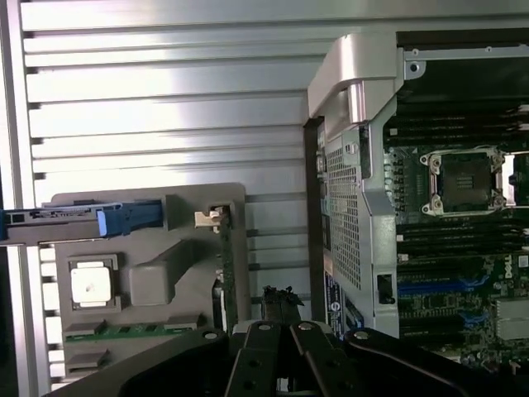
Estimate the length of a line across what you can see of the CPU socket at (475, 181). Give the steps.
Real size ≈ 8.0 cm
Edge pixels: (430, 183), (501, 180)
Size in pixels = √((501 - 430)² + (183 - 180)²) = 71 px
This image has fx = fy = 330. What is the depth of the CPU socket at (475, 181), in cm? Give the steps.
Depth = focal length × real size / size in pixels = 330 × 8.0 / 71 = 37.2 cm
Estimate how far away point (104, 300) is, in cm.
35.2
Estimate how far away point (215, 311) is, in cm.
29.9
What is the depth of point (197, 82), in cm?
37.1
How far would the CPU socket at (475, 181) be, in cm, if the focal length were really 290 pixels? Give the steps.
Depth = focal length × real size / size in pixels = 290 × 8.0 / 71 = 32.7 cm
